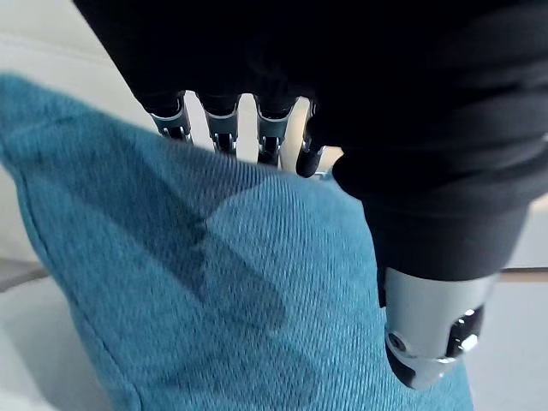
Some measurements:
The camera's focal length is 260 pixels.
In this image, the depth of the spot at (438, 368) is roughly 0.077 m.
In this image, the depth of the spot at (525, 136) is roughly 0.045 m.
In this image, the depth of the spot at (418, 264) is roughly 0.064 m.
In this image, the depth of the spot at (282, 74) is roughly 0.066 m.
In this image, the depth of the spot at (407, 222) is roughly 0.061 m.
